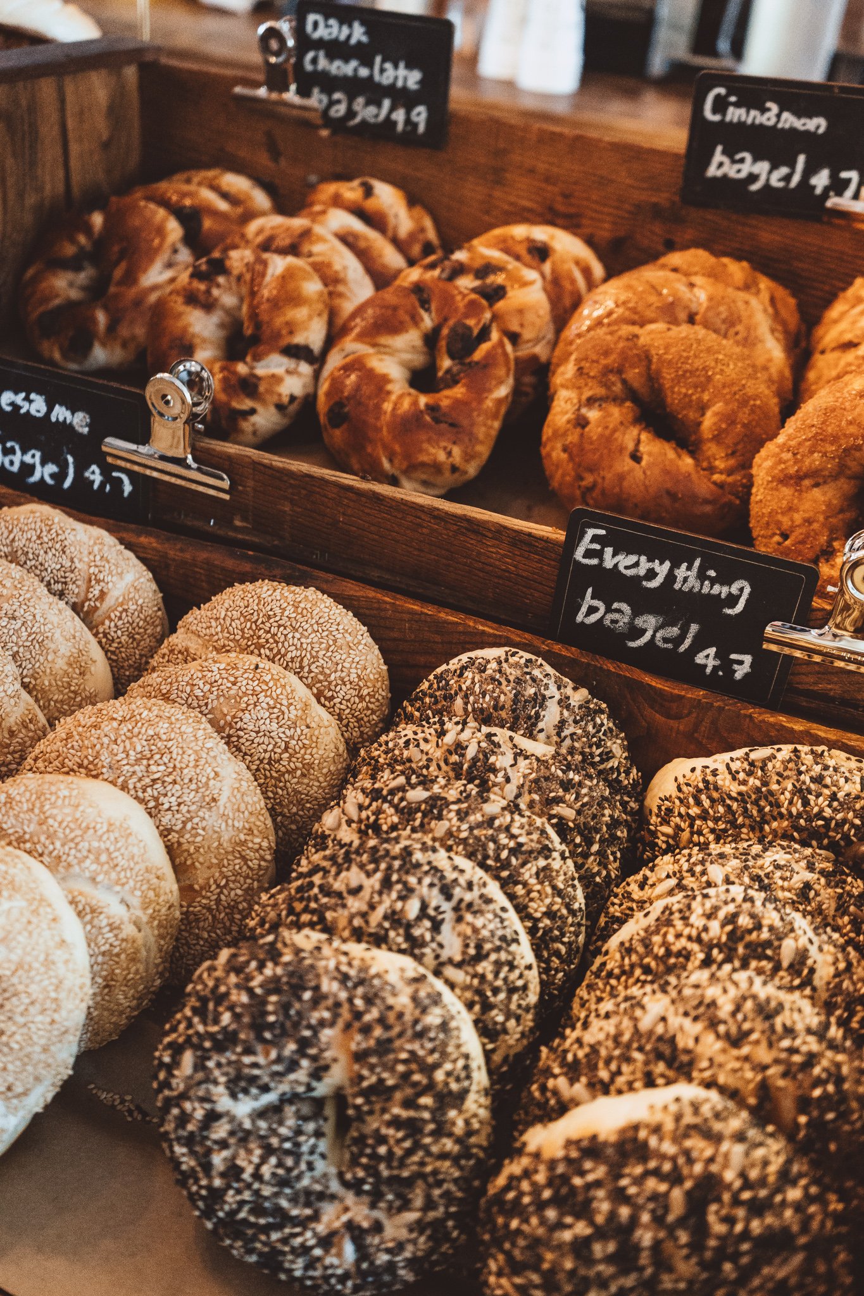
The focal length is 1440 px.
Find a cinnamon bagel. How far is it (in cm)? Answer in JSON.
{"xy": [659, 425], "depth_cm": 67.7}
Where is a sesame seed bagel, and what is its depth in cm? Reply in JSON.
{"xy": [423, 926], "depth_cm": 47.5}
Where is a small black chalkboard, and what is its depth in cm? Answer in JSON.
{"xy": [679, 604], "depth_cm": 57.9}
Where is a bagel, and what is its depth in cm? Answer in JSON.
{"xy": [178, 809], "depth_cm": 53.7}
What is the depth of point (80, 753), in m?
0.54
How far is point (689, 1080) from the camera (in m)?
0.44
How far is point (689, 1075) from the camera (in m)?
0.45
